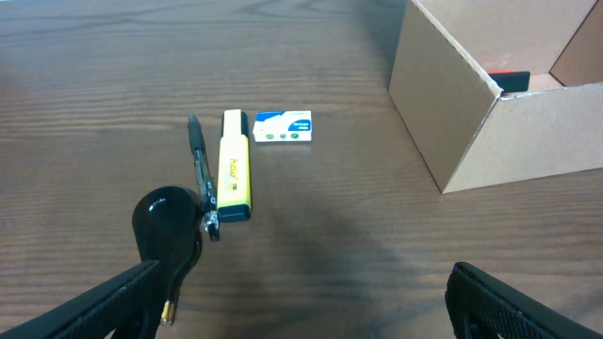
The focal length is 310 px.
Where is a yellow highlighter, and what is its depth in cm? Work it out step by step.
Location: (233, 168)
Endpoints: (219, 165), (249, 165)
Size in the image = 249 - 219 = 30 px
Actual size ~ 2.5 cm
Distance = focal length * actual size / size in the image = 310 * 2.5 / 30 = 25.8 cm
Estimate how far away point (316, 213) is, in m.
0.240
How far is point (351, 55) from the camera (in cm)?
37.4
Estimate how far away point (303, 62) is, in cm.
36.7
